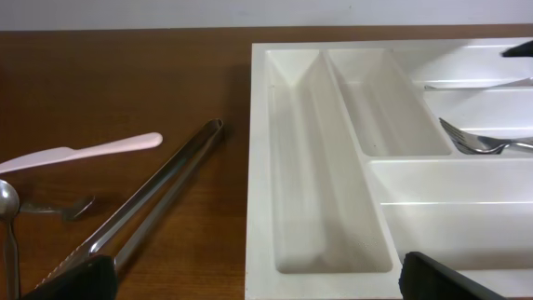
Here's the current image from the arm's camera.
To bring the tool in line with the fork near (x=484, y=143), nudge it right.
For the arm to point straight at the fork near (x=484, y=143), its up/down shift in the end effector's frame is 5.2cm down.
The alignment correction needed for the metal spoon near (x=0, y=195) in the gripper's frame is 23.2cm to the left and 7.1cm down.
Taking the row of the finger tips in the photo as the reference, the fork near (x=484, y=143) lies above it.
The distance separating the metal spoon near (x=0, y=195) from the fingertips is 28.8cm.
